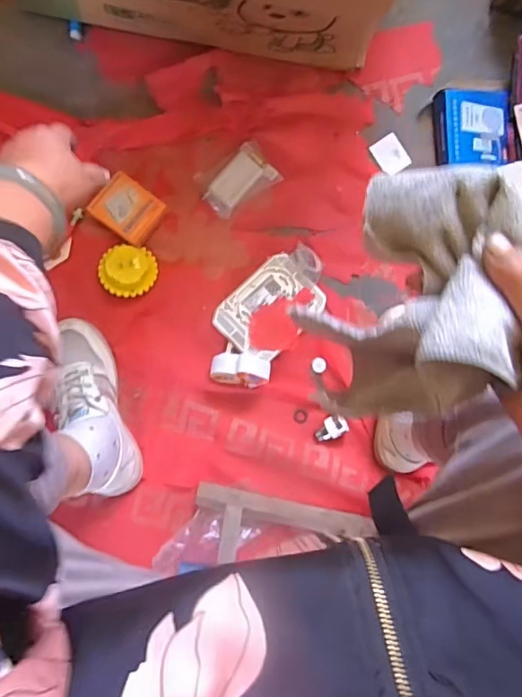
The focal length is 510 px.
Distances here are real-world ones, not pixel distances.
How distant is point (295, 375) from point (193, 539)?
273 millimetres

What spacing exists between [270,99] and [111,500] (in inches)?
24.07

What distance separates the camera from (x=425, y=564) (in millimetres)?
241

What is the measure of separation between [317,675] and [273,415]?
533 mm

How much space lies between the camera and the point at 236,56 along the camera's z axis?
0.718 metres

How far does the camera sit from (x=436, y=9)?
75.3cm

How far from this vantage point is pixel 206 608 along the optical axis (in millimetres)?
248

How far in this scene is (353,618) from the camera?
23.2 centimetres

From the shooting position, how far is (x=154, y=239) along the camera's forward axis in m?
0.725

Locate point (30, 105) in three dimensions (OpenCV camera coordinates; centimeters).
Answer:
(-31.0, -33.0, 69.7)

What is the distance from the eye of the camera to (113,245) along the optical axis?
0.717 m

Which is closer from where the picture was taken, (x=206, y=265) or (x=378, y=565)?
(x=378, y=565)

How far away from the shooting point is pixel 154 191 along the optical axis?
0.722m

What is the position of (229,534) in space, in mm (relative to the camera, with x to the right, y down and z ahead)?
(-41, 249, 698)

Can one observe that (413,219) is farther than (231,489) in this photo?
No

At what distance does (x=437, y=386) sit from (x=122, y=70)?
2.275 feet

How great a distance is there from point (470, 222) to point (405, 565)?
17.8 centimetres

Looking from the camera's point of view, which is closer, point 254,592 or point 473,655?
point 473,655

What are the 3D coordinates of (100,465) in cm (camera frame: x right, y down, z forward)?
(-19.0, 13.8, 62.6)

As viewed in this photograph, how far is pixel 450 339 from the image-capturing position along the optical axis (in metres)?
0.249

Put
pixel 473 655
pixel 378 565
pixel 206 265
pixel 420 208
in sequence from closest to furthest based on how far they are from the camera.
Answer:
pixel 473 655
pixel 378 565
pixel 420 208
pixel 206 265

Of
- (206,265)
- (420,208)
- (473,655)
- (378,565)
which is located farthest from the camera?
(206,265)

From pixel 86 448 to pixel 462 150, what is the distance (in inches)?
25.94
